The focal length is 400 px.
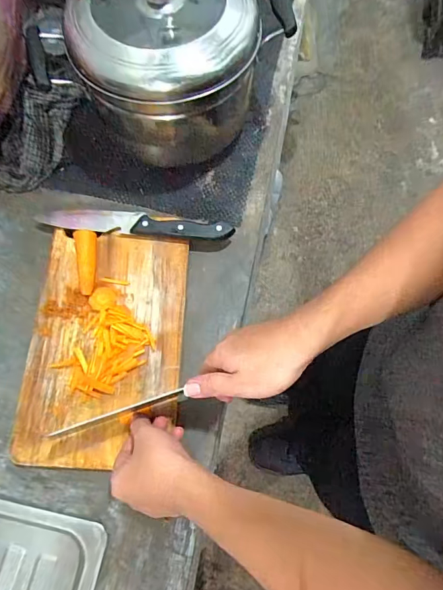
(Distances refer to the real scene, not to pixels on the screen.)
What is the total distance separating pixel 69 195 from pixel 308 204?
1.092 meters

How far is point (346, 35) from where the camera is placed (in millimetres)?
1702

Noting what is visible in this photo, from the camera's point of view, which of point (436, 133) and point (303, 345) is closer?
point (303, 345)

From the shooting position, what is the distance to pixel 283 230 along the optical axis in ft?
4.772

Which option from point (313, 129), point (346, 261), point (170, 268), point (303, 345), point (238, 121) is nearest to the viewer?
point (303, 345)

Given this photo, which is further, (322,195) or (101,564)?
(322,195)

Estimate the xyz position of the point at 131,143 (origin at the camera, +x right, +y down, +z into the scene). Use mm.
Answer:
(-129, -219, 580)

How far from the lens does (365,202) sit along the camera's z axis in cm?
151.4

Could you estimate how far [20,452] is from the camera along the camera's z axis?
44.8cm

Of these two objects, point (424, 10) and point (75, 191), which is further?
point (424, 10)

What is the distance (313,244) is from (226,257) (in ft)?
3.158

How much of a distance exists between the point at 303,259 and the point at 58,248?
3.352ft

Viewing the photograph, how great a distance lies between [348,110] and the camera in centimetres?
166.3

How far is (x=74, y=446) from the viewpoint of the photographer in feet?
1.456

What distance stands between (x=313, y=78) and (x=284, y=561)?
5.801 ft

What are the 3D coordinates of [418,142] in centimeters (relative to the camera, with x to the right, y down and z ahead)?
(79.3, -61.6, 163.1)

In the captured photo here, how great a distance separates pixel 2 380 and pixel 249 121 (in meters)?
0.492

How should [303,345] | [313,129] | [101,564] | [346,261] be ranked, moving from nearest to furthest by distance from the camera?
1. [303,345]
2. [101,564]
3. [346,261]
4. [313,129]

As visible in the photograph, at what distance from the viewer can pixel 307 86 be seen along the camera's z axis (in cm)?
163.6

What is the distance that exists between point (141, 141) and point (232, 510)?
0.480 meters

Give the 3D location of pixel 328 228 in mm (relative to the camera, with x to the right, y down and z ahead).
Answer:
(389, -240, 1465)

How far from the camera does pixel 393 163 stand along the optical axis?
5.222ft

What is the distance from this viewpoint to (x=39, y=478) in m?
0.452
